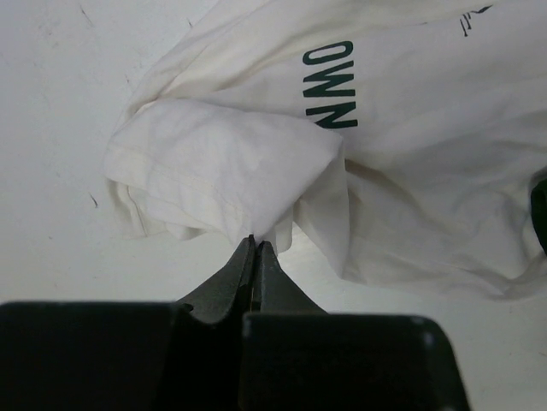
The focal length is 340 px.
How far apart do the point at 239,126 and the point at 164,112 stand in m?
0.069

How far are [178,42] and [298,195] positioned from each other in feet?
0.495

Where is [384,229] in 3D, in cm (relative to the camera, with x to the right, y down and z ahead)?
(7.8, 1.5, 23.2)

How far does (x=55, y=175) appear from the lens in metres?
0.292

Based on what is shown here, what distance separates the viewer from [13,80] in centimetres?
27.4

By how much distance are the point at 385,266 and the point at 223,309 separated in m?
0.194

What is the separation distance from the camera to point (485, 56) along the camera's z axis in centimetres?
17.5

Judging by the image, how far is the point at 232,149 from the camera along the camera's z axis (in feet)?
0.582

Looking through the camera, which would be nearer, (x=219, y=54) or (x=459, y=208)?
(x=459, y=208)

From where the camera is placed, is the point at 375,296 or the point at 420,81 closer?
the point at 420,81

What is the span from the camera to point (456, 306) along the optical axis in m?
0.239

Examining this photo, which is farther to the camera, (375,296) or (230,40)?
(375,296)

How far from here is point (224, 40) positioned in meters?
0.220

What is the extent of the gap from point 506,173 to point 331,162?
0.106 meters

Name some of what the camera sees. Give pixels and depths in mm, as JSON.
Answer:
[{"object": "t-shirt", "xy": [222, 163], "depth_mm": 181}]

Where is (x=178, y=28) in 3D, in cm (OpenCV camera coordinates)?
(-6.5, -12.3, 22.8)

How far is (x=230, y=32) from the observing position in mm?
217

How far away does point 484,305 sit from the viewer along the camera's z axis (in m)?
0.234
